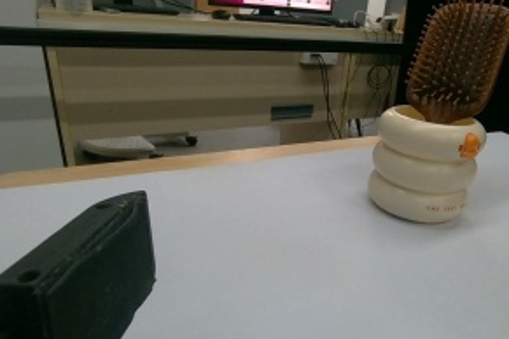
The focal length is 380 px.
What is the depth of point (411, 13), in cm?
142.0
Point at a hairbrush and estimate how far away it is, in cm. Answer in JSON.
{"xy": [466, 34], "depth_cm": 37.2}
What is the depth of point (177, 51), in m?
1.372
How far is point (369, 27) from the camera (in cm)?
180.0
